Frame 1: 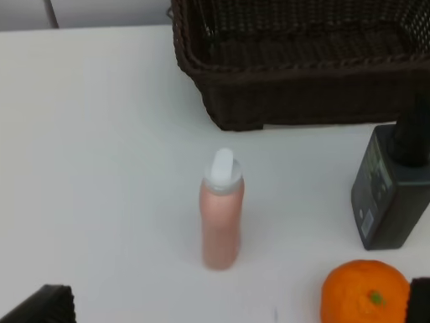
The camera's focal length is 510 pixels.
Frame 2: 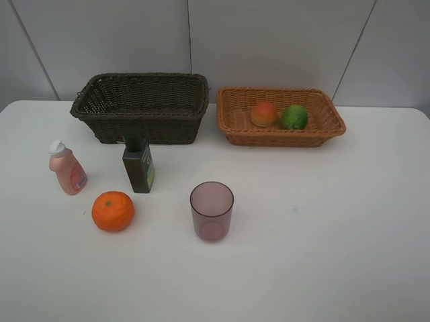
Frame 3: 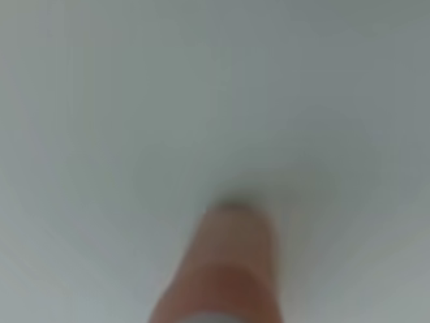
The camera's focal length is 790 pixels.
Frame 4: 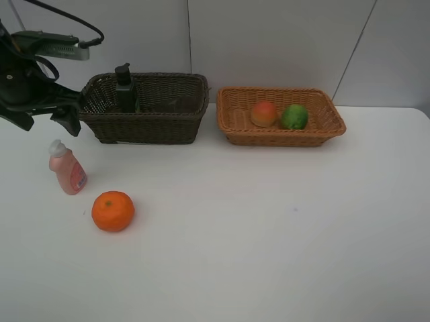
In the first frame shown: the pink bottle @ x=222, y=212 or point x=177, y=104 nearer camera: the pink bottle @ x=222, y=212
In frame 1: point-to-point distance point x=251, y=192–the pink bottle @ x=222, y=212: 11.8 cm
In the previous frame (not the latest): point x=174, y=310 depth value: 17.5 cm
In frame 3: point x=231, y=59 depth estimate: 26.5 cm
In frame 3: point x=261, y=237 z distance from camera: 25.3 cm
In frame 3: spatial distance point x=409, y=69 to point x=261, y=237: 7.3 cm
